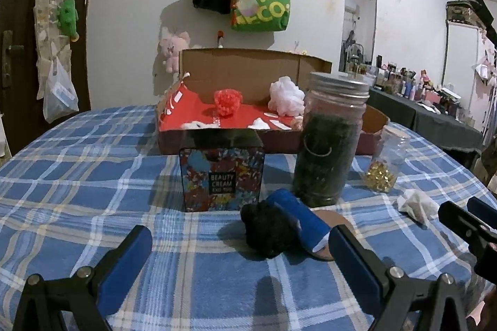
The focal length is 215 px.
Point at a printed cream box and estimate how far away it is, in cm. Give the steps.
Position in the image: (221, 180)
Edge pixels: (221, 128), (223, 210)
Size in the image = √((223 - 221)² + (210 - 128)²) = 82 px
Real size ≈ 7.3 cm
Depth = focal length × real size / size in the image = 215 × 7.3 / 82 = 19.1 cm
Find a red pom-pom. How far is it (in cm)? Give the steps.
Position in the image: (226, 102)
Edge pixels: (214, 105), (242, 101)
Size in the image = √((242 - 214)² + (105 - 101)²) = 28 px
Real size ≈ 5.5 cm
Depth = focal length × real size / size in the image = 215 × 5.5 / 28 = 42.2 cm
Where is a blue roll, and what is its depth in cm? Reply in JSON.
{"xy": [300, 222], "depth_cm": 15.6}
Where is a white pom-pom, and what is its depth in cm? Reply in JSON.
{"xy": [286, 96], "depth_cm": 43.1}
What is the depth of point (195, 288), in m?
0.125
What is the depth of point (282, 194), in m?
0.188
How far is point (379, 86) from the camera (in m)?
1.176
